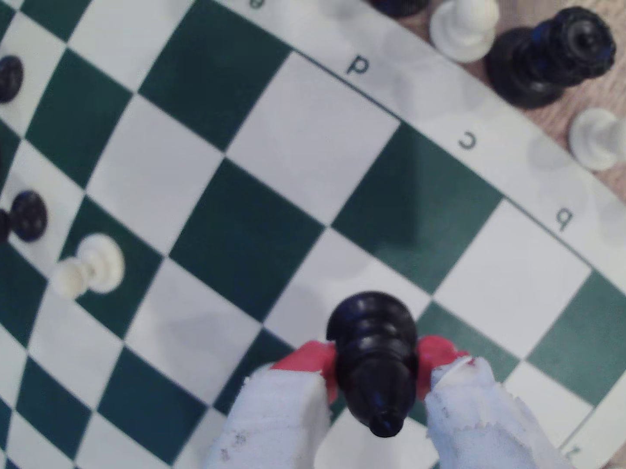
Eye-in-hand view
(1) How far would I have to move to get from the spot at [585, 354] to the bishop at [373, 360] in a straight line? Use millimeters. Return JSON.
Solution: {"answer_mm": 91}
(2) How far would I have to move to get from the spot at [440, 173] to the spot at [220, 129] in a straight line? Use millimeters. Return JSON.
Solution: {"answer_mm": 65}
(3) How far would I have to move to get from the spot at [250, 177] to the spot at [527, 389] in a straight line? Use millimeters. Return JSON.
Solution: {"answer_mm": 110}
